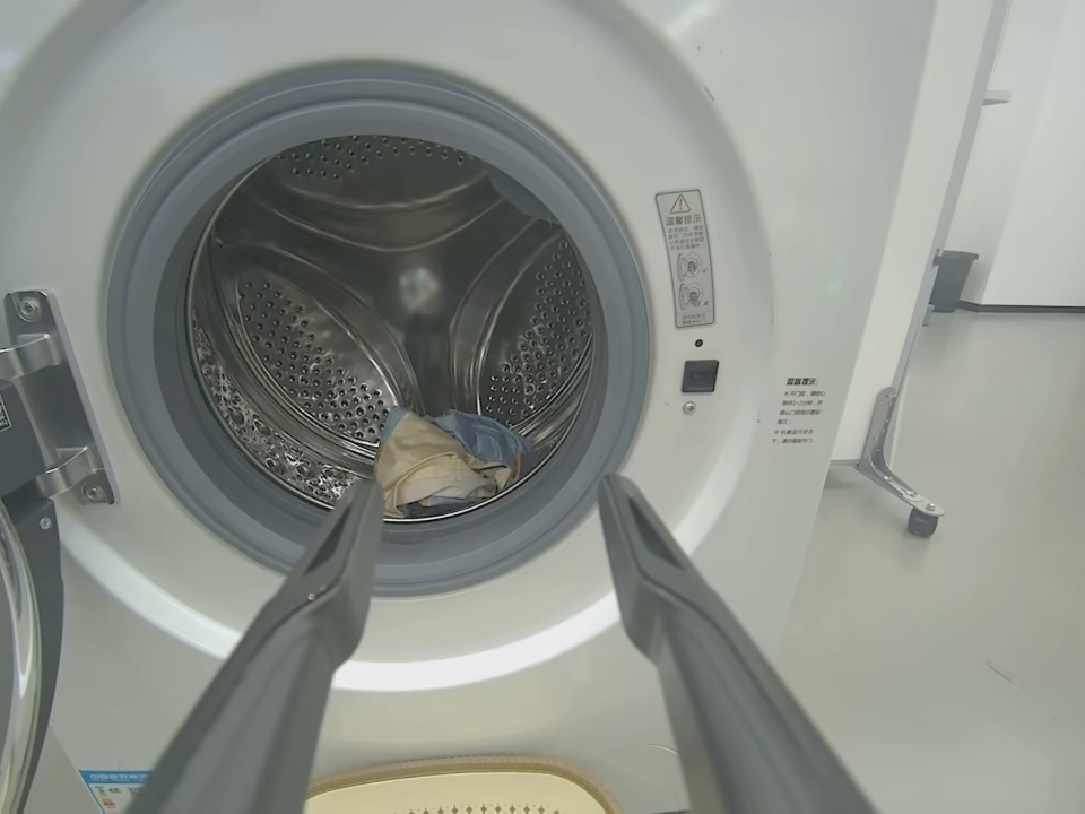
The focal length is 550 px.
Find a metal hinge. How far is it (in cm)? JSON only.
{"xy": [34, 363], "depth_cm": 30.6}
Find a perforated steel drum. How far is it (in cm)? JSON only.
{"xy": [391, 295], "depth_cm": 65.4}
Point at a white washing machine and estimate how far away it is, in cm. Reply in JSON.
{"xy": [587, 230], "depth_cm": 30.0}
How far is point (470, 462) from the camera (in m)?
0.513
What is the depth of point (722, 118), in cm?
26.7
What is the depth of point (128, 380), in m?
0.330
